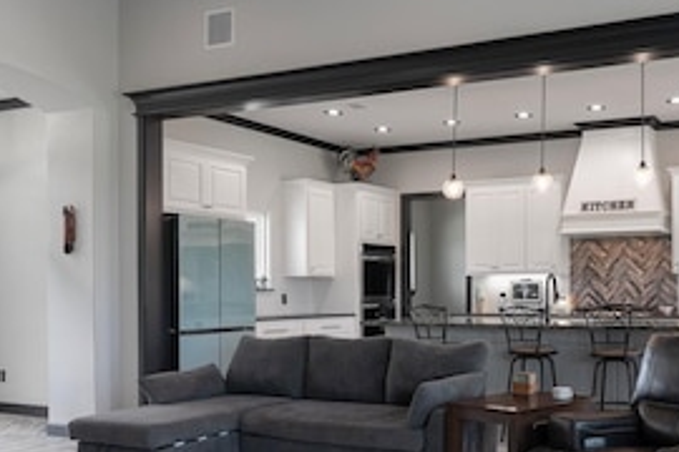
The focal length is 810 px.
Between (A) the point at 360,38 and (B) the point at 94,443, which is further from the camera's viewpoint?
(A) the point at 360,38

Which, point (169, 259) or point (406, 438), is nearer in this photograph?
point (406, 438)

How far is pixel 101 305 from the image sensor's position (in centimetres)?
669

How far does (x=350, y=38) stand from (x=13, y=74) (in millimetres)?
2371

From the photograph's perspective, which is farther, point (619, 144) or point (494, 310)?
point (494, 310)

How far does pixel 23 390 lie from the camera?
8.66m

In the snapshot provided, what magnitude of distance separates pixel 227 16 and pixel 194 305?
7.55ft

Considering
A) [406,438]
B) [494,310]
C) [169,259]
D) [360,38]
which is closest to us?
[406,438]

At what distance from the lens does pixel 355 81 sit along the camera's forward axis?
5.63 m

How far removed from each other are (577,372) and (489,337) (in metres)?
0.99

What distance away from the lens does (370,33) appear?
5593mm

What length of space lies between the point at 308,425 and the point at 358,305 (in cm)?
533

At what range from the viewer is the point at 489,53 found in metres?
5.02

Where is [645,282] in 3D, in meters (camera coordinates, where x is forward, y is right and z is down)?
(8.67, 3.45, 0.63)

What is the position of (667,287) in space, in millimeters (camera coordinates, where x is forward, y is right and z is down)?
(8527, 3669, 676)

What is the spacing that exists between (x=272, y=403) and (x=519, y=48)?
2.70 meters

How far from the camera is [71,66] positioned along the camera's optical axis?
6568mm

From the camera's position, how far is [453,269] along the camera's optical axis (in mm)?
10658

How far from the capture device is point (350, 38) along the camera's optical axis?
18.6 ft

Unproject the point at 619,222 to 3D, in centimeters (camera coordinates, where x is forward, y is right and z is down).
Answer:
(832, 301, -5)

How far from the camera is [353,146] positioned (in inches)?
413

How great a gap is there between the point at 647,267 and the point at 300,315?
160 inches

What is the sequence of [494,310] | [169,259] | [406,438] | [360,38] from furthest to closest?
[494,310]
[169,259]
[360,38]
[406,438]
